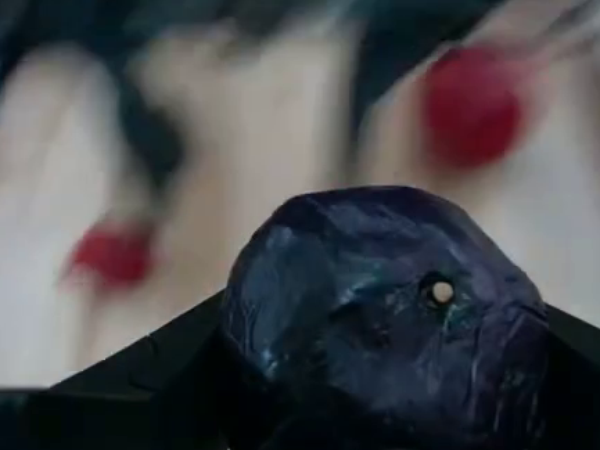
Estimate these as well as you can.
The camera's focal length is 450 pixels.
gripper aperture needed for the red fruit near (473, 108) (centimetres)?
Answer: 5.9 cm.
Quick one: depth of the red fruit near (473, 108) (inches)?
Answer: 10.7 in.
